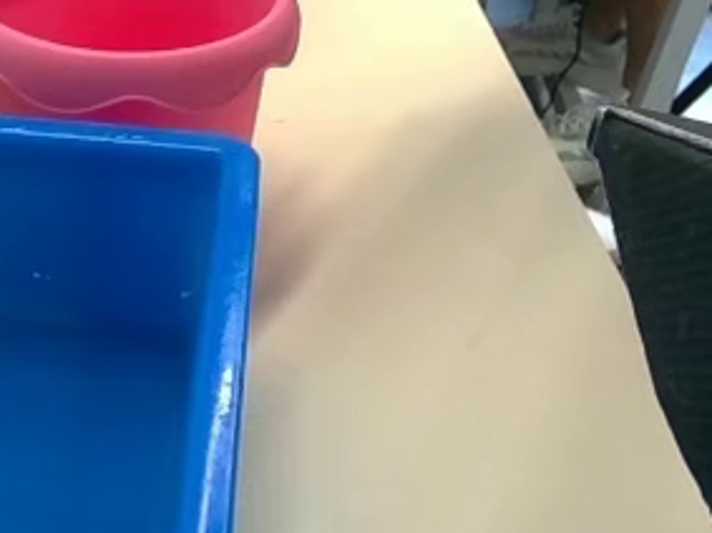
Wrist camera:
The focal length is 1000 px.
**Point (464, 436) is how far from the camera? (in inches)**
12.7 in or so.

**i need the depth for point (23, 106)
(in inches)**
11.3 in, roughly.

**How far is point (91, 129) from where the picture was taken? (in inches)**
Estimated at 10.5 in.

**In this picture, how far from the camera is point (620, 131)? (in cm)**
Roughly 9.8 cm from the viewpoint.

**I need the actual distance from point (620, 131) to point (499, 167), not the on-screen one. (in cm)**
That's roughly 34.2 cm.

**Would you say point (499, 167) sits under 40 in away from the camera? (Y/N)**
Y

